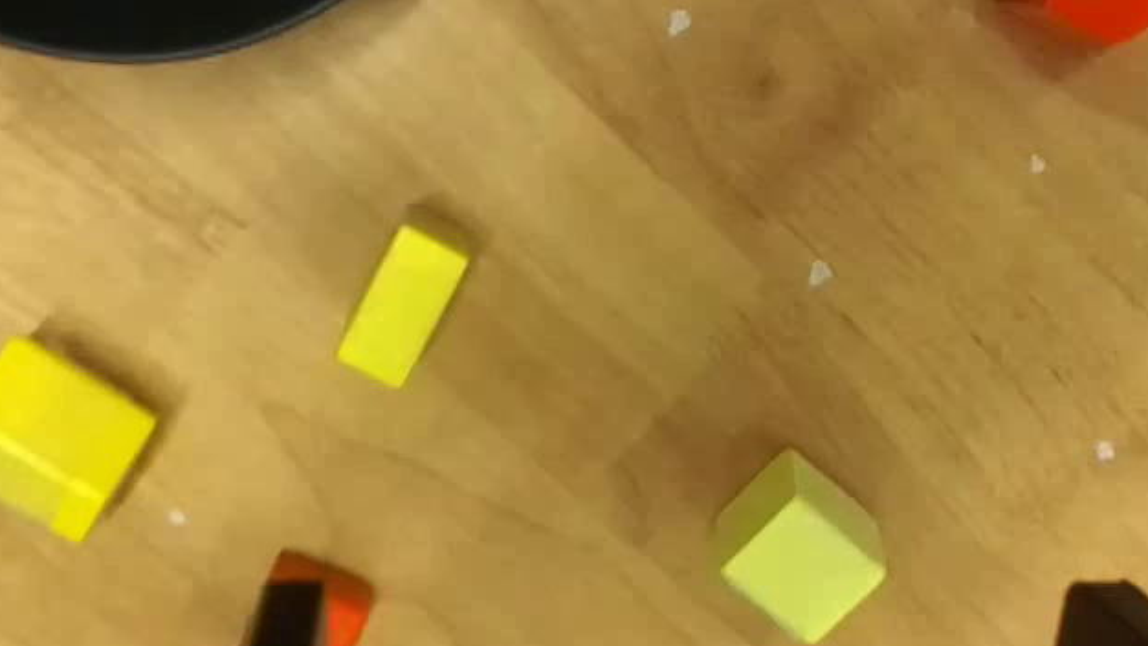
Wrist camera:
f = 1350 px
After spinning the image a half circle, would the yellow-green block near (802, 560) lie left or right of centre? Left.
If a laser pointer's dot moved from the small yellow block near (54, 432) to the yellow-green block near (802, 560) on a screen displaying this picture, would it travel left or right? Right.
